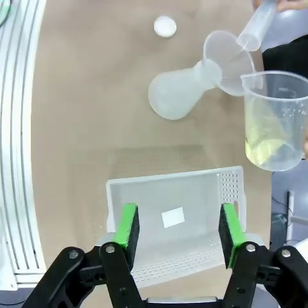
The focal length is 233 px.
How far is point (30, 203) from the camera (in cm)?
50.3
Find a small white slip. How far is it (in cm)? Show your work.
Position in the image: (173, 217)
Edge pixels: (162, 220), (183, 214)
Apparent span = sqrt((183 - 162)**2 + (220 - 214)**2) = 22 px
Actual span ~ 5.0 cm
Depth = focal length * actual span / apparent span = 233 * 5.0 / 22 = 53.0 cm
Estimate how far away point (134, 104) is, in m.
0.47
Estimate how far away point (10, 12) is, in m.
0.46
